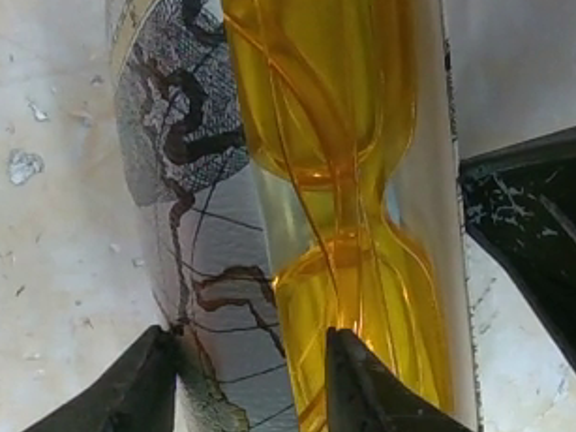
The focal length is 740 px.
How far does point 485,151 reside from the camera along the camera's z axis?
0.202 meters

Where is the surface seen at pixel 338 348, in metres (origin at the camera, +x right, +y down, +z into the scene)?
(0.009, 0.024, 0.134)

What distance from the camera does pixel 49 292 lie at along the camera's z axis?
19.5cm

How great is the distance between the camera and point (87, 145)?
0.609 ft

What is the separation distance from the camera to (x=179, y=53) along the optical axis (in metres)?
0.114

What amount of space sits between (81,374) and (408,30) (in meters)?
0.126

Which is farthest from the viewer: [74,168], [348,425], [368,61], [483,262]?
[483,262]

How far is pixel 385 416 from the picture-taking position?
0.098m

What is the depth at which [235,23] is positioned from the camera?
0.508 feet

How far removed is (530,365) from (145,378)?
147 millimetres

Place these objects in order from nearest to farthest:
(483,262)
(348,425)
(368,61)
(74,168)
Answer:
(348,425)
(368,61)
(74,168)
(483,262)

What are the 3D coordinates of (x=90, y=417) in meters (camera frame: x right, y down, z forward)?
(-0.026, 0.027, 0.095)

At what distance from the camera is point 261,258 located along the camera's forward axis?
0.396 ft

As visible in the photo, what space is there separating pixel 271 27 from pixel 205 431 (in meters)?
0.084

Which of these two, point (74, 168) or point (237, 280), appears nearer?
point (237, 280)

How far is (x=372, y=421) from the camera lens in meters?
0.096

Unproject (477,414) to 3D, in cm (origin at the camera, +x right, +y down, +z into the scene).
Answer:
(5.2, 5.5, 20.4)

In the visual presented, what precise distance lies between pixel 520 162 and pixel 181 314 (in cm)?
8.3

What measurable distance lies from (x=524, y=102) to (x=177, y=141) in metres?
0.117

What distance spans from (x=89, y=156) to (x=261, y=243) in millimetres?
83

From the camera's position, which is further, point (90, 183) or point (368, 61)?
point (90, 183)

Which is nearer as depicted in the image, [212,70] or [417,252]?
[212,70]

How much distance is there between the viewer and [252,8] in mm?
156
